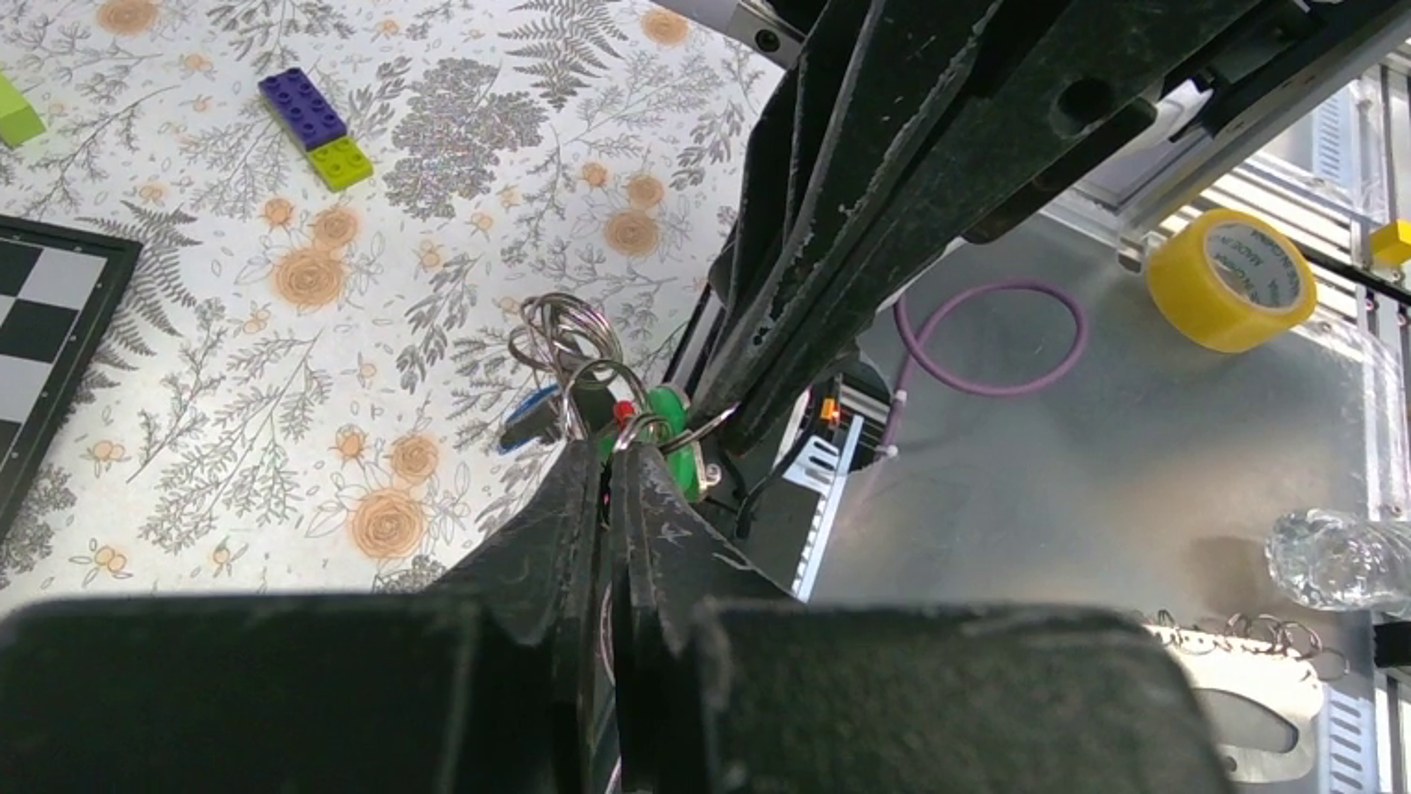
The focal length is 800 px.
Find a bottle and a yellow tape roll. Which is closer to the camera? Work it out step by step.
Bottle: at (1345, 557), depth: about 49.6 cm
Yellow tape roll: at (1230, 281), depth: about 61.1 cm
Compare the depths: 49.6 < 61.1
Closer: bottle
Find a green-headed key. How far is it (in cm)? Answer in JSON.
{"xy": [675, 414], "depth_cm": 15.3}
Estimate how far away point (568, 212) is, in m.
0.568
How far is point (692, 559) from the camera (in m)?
0.088
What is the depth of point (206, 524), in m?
0.435
